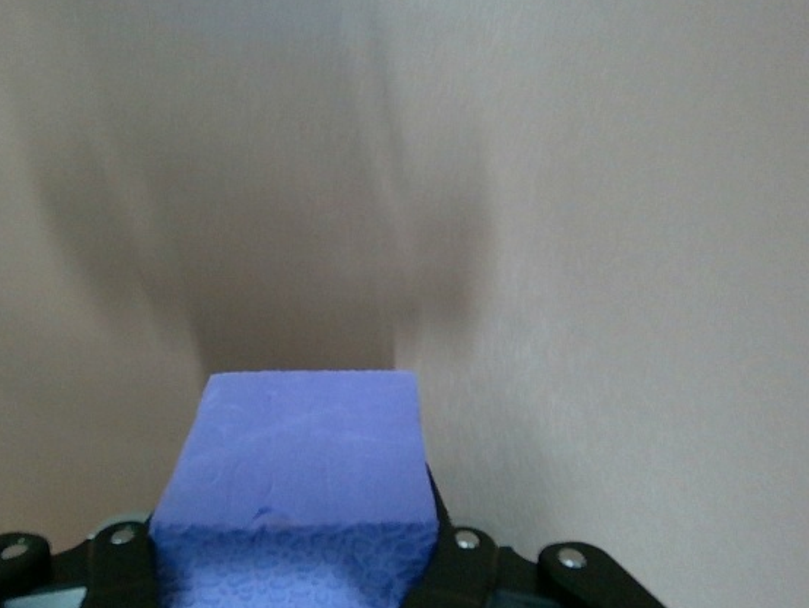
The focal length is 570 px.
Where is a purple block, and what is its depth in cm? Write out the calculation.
Pixel: (294, 525)
Edges: (159, 503), (434, 503)
Apparent span = 434 − 159 = 275 px
Real span ≈ 5.7 cm
Depth = focal length × real span ÷ apparent span = 570 × 5.7 ÷ 275 = 11.8 cm
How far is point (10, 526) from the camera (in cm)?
22.5
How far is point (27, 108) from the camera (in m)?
0.184
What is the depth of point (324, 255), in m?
0.186
